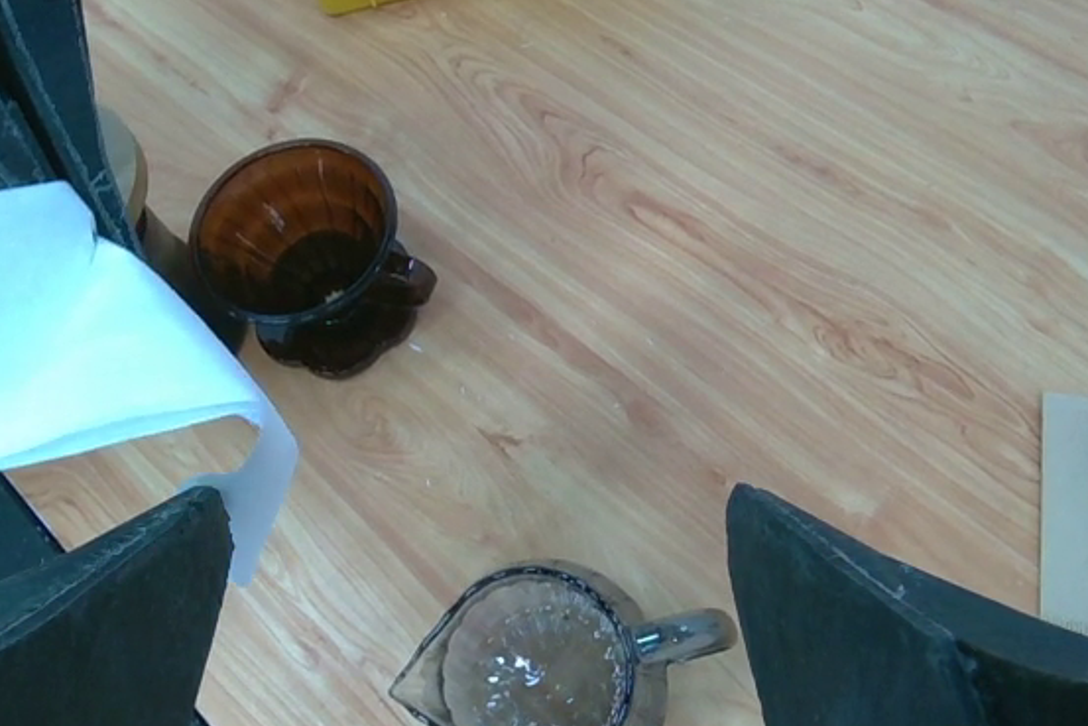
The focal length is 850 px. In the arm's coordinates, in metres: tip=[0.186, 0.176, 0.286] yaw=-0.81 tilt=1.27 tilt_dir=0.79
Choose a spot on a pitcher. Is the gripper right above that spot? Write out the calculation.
Pitcher: at (532, 679)
Where the gripper would land: (522, 636)
Gap right in the picture ~ 0.003 m
Gap up in the picture ~ -0.015 m
Picture right, in the arm's axes = (cos(yaw), sin(yaw)) = (cos(-0.81), sin(-0.81)) = (0.689, -0.724)
Picture up, in the arm's axes = (-sin(yaw), cos(yaw)) = (0.724, 0.689)
Move = gap right * picture right + gap up * picture up = 0.003 * (0.689, -0.724) + (-0.015) * (0.724, 0.689) = (-0.009, -0.013) m
Target = tip + move = (0.186, 0.176) + (-0.009, -0.013) = (0.177, 0.163) m
Distance to move = sqrt((-0.009)**2 + (-0.013)**2) = 0.016 m
Lined up (within 0.02 m)? 0.016 < 0.02, so yes
